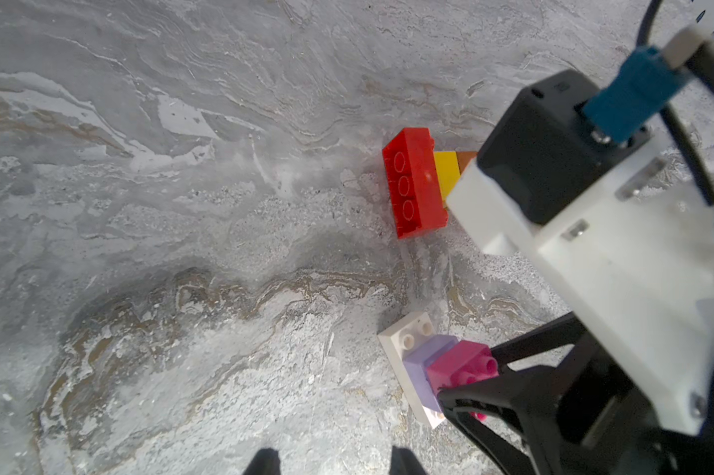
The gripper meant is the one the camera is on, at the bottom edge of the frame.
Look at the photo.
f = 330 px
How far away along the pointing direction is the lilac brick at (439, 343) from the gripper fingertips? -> About 0.112 m
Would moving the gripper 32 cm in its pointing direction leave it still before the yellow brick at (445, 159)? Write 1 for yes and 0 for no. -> 0
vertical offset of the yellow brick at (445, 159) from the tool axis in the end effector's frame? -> Up: 0.054 m
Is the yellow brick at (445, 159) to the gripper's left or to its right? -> Right
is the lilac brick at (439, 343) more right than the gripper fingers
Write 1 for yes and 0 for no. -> 1
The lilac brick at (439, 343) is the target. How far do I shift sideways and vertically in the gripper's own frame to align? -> Right: 0.066 m, down: 0.043 m
